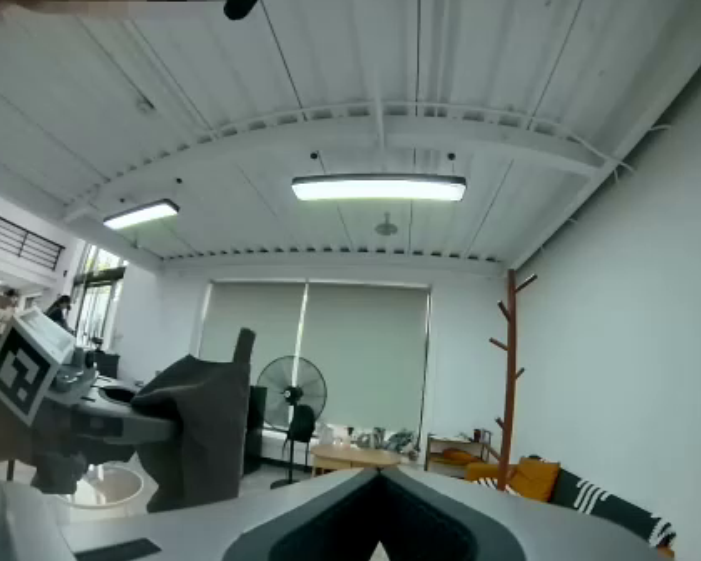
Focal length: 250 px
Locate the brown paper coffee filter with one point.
There isn't a brown paper coffee filter in this view.
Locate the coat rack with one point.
(x=511, y=366)
